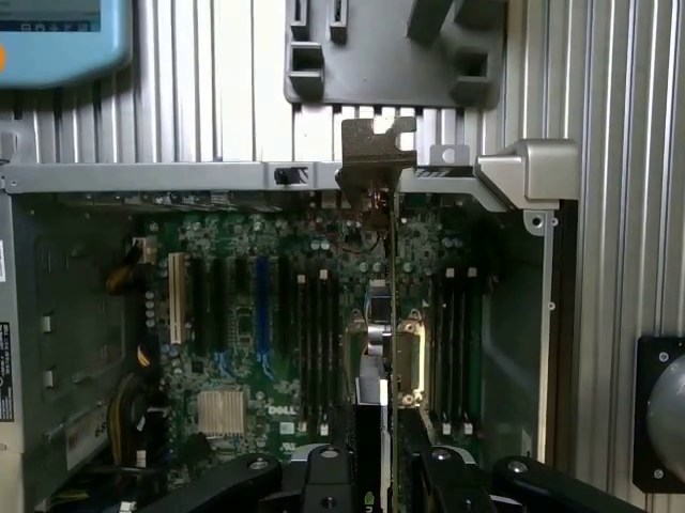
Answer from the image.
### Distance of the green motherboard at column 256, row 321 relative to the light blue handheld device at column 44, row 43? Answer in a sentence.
I get 31 centimetres.

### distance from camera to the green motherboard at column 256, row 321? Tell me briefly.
Maybe 40 centimetres.

